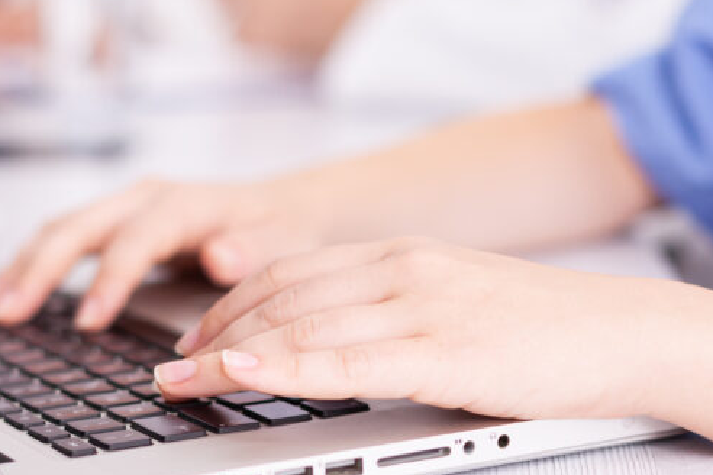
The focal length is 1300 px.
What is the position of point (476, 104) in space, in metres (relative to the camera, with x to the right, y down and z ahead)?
(0.12, -0.13, 1.32)

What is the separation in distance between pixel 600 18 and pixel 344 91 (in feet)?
0.90

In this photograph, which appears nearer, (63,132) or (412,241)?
(412,241)

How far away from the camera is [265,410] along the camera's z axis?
416mm

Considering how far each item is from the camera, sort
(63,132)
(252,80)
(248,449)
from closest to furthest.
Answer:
(248,449), (63,132), (252,80)

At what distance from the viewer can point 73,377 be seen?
1.55 ft

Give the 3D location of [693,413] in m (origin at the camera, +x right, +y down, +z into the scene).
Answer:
(0.11, 0.06, 0.41)

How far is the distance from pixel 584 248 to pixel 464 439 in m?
0.42

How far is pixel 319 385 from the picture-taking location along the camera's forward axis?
1.31ft

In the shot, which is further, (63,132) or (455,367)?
(63,132)

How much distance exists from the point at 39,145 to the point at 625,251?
56 centimetres

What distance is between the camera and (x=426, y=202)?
2.50 feet

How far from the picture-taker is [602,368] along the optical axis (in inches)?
16.0

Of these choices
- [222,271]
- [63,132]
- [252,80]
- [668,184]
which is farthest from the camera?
[252,80]

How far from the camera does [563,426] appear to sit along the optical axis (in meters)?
0.41

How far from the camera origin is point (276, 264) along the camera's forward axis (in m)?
0.46

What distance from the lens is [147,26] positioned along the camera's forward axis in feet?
6.90

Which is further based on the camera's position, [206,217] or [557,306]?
[206,217]

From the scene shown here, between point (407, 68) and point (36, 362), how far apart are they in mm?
888

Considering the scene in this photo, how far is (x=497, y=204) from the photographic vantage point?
0.77 meters

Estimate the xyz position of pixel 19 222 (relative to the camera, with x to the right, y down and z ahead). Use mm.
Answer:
(-220, -10, 846)

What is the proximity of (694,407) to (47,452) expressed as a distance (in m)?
0.20

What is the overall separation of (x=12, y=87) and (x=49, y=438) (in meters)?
1.18
